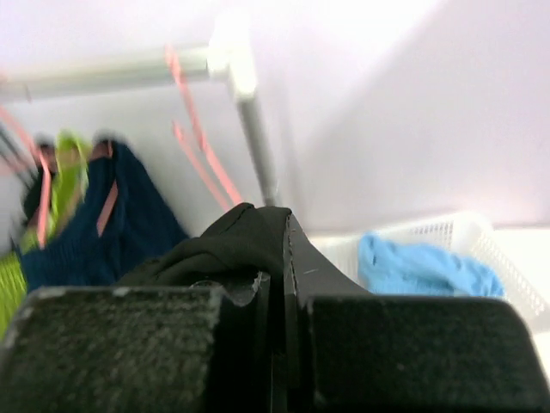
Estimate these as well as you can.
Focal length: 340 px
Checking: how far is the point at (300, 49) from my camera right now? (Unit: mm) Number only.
549

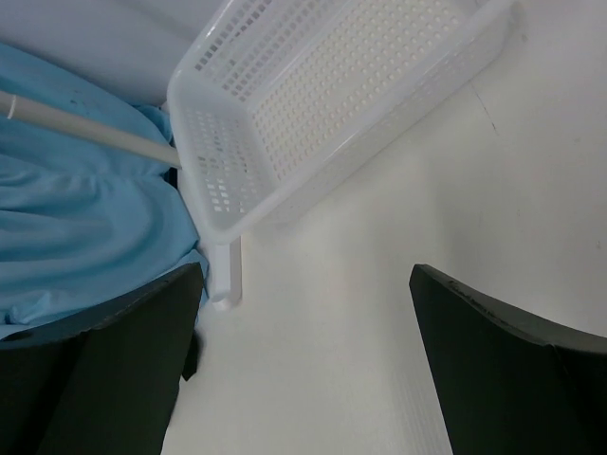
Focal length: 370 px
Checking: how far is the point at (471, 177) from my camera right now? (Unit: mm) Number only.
316

